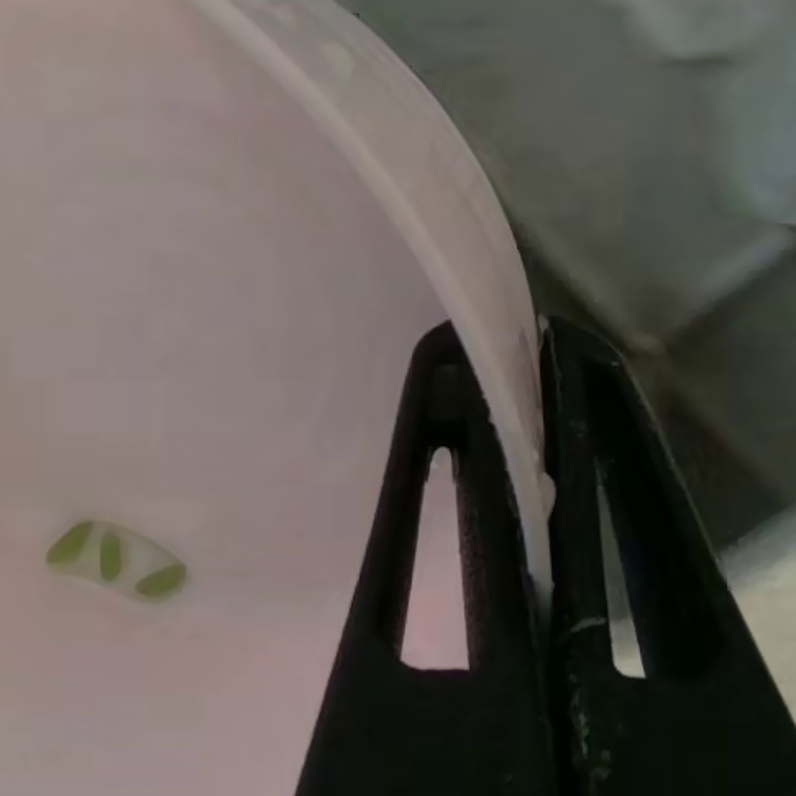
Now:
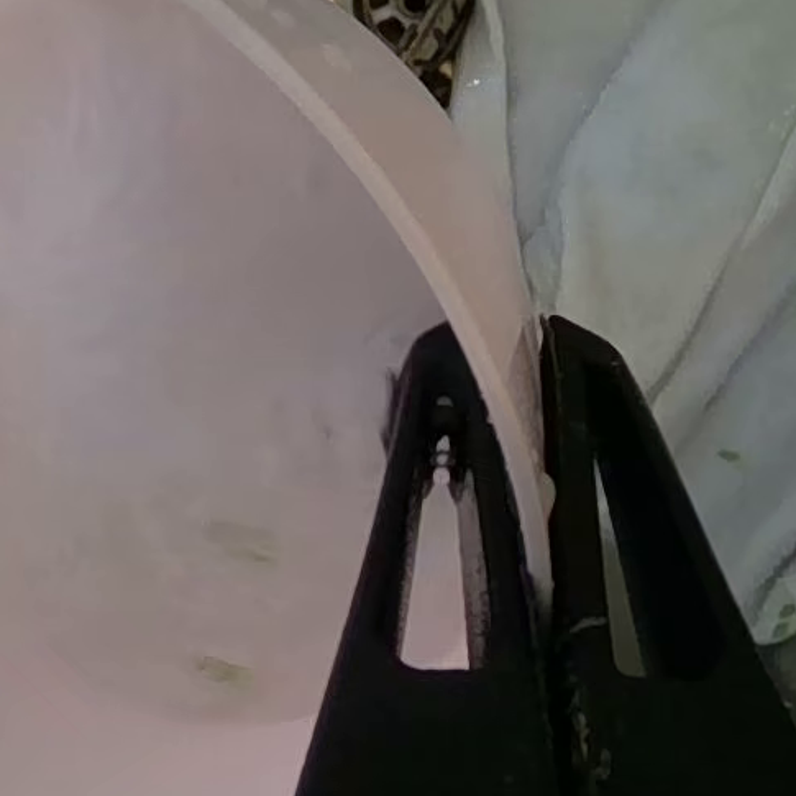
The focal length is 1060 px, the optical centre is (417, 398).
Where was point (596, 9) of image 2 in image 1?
out of view
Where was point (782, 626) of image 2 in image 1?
out of view
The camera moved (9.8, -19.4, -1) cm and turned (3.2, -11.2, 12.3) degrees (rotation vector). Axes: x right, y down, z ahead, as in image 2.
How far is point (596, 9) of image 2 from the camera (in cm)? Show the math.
Same point in image 1: out of view, so can't triangulate
Depth by eye ≈ 36.0 cm
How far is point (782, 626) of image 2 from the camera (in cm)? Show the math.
Same point in image 1: out of view, so can't triangulate
Depth by eye ≈ 41.7 cm
